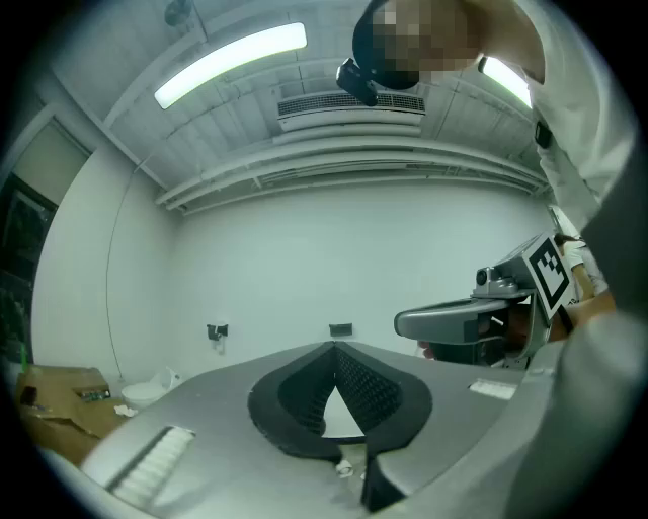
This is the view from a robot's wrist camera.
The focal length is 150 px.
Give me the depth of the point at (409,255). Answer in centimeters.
125.4
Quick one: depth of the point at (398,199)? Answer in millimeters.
1463
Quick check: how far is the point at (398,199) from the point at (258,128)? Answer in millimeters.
1607
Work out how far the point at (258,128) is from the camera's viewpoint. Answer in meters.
1.160
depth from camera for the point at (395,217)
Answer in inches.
54.8
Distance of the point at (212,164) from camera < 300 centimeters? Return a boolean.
True
